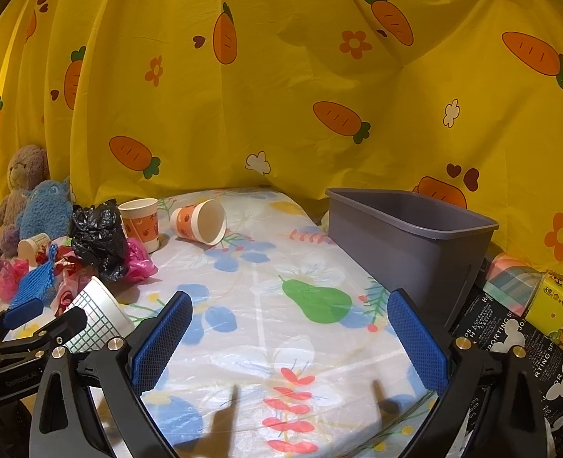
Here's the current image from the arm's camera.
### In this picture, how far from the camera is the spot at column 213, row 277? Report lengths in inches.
approximately 11.4 inches

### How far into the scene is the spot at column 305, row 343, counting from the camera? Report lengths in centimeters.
approximately 19.3 centimeters

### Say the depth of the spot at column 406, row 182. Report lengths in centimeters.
approximately 55.9 centimeters

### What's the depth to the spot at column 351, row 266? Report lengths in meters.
approximately 0.300 meters

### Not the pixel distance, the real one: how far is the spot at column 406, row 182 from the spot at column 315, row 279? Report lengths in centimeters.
approximately 44.2 centimeters

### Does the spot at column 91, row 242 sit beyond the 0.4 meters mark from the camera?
no

